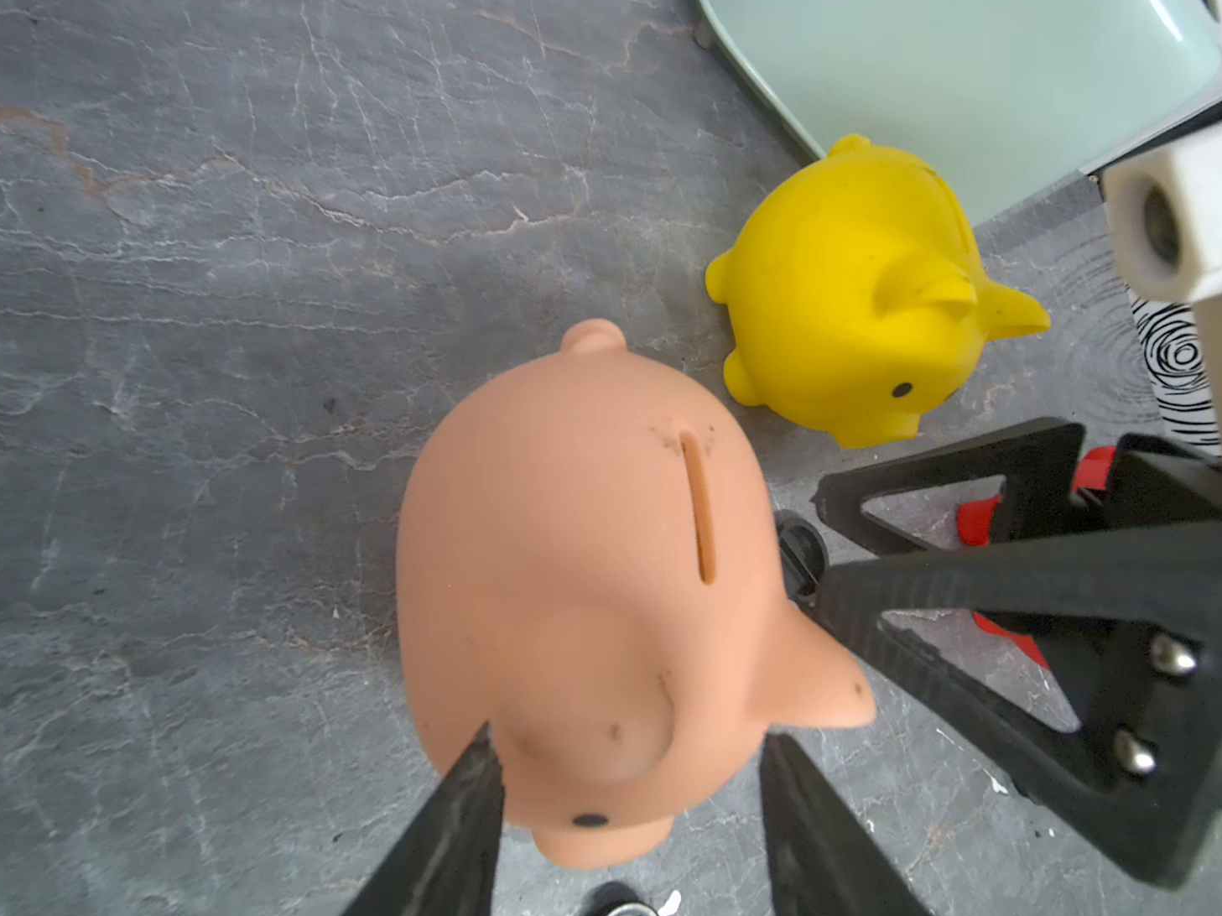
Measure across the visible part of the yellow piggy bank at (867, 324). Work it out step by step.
Physical span ≈ 10.8 cm
Opposite edges: (766, 199), (934, 407)
Span in the image = √((934 - 766)² + (407 - 199)²) = 267 px
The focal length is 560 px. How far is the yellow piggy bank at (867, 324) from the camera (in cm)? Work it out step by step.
Distance from the camera = focal length · physical span / span in the image = 560 · 10.8 / 267 = 22.7 cm
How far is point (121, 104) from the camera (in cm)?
17.3
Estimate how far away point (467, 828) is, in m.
0.074
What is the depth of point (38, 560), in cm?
14.2
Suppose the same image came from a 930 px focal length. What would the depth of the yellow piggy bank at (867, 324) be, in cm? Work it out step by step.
Distance from the camera = focal length · physical span / span in the image = 930 · 10.8 / 267 = 37.6 cm
